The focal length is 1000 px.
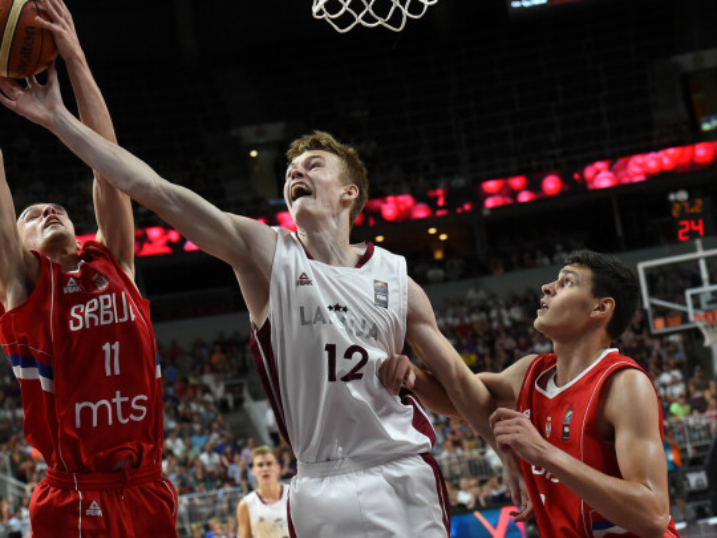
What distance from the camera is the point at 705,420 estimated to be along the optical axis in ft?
48.3

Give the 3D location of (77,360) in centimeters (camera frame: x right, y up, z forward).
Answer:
(-105, -34, 376)

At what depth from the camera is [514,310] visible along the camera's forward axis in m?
21.4

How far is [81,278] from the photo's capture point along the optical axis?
3904 mm

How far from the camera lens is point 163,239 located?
2099 cm

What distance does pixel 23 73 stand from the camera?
355 cm

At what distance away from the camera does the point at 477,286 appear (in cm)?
2254

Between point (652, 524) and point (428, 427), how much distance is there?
0.85 meters

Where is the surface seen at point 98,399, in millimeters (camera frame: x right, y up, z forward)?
(-964, -483, 3722)

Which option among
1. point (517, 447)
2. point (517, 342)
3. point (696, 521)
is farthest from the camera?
point (517, 342)

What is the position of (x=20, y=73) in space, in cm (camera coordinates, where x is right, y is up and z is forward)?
(-119, 69, 354)

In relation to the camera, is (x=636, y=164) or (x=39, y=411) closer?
(x=39, y=411)

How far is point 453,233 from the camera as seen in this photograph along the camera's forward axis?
24.8 m

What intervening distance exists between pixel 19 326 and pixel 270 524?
414cm

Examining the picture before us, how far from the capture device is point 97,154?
3153mm

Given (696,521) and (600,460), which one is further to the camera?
(696,521)

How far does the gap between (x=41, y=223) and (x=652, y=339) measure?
1691 cm

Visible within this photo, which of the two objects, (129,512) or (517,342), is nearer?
(129,512)

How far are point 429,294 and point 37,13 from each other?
63.0 ft

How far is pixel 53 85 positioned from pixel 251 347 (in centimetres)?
111

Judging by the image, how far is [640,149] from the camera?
21173 millimetres

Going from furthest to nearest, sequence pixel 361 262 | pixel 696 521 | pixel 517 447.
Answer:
1. pixel 696 521
2. pixel 361 262
3. pixel 517 447

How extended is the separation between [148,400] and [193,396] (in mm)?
16551
